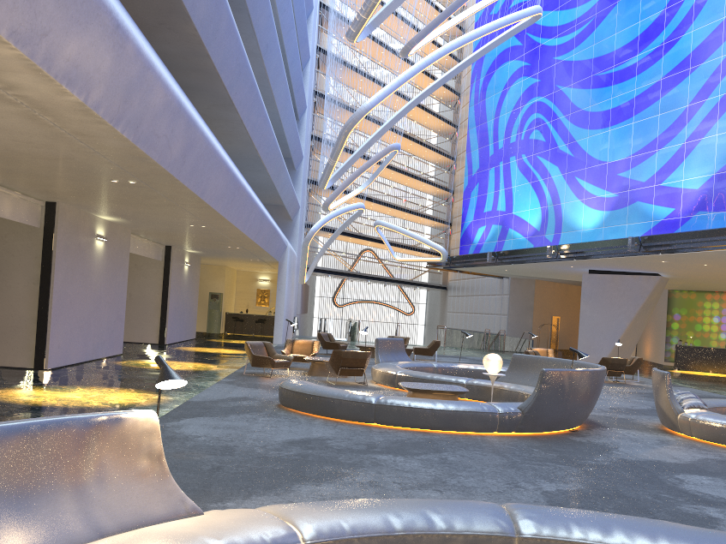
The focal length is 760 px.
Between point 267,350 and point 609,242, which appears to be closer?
point 267,350

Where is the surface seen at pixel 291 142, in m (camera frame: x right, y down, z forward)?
(-3.12, -5.66, 33.54)

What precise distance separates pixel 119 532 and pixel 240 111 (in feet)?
48.5

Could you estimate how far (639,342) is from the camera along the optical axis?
42.3 meters

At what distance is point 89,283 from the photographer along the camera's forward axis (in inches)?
695

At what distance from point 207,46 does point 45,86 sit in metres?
6.79

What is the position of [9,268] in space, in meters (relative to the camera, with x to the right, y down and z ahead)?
(-7.21, -0.07, 15.42)

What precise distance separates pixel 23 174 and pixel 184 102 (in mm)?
3590

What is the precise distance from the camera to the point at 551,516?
476cm

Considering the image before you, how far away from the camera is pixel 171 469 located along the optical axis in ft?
23.5

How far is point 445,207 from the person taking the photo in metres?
59.9

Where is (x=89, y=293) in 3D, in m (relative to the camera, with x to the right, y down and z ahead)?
(-6.39, 0.50, 17.70)

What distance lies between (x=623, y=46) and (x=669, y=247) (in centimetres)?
974

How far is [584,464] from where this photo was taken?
8.90m

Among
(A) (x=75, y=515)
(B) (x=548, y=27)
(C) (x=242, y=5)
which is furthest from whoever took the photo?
(B) (x=548, y=27)

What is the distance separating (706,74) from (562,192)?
332 inches

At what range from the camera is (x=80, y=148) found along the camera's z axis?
968 cm

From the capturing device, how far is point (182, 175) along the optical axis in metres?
11.8

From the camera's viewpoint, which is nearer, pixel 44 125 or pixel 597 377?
pixel 44 125

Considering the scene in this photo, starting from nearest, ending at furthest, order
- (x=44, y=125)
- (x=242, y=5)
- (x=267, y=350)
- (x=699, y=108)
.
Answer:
1. (x=44, y=125)
2. (x=267, y=350)
3. (x=242, y=5)
4. (x=699, y=108)

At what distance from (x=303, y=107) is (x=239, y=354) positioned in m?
17.9

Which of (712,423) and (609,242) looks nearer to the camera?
(712,423)

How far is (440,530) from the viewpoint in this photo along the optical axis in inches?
178
